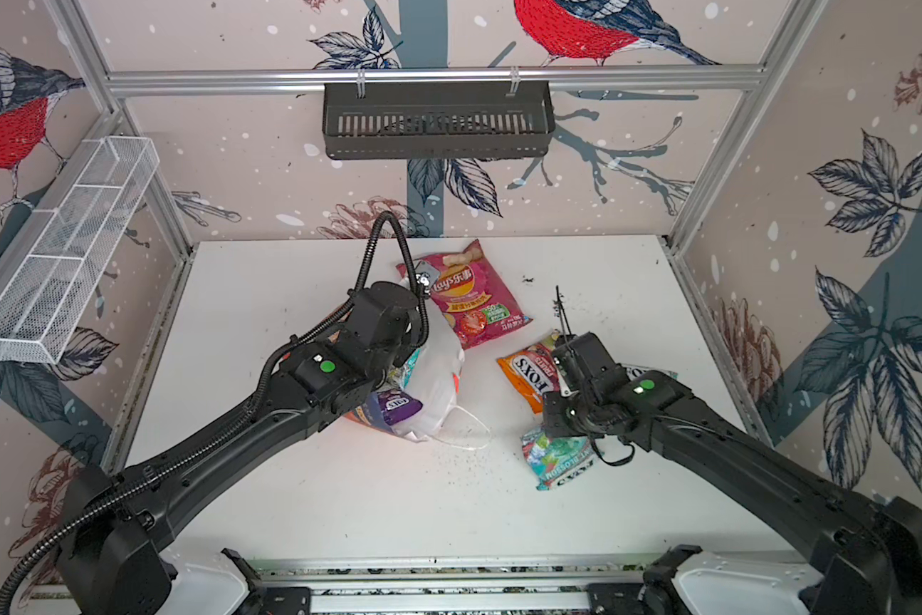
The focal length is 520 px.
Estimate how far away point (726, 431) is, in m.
0.518
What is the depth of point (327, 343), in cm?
59.8
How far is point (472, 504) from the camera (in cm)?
85.9
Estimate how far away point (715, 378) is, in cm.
100.6
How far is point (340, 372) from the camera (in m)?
0.545
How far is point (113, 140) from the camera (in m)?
0.925
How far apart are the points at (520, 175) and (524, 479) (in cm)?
63.8
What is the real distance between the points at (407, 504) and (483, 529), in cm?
12.8
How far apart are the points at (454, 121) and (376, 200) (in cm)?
25.3
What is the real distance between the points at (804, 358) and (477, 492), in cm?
59.5
